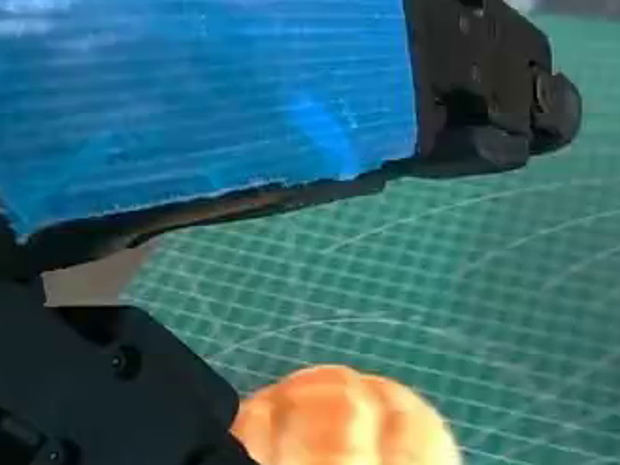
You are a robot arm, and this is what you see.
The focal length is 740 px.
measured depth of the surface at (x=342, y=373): 0.225 m
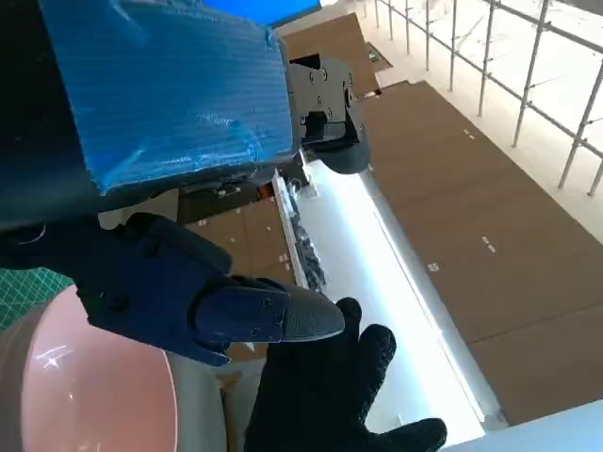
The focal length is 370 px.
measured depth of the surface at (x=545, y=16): 2.649 m
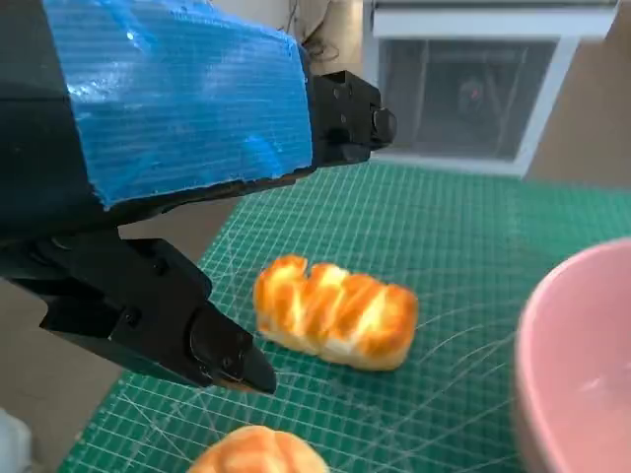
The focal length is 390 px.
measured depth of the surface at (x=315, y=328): 0.245 m
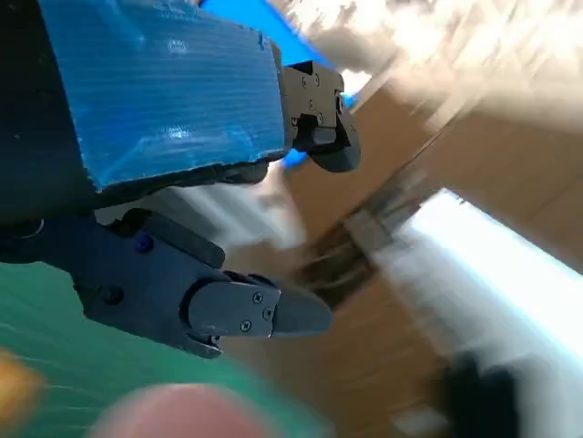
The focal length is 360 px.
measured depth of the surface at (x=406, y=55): 4.026 m
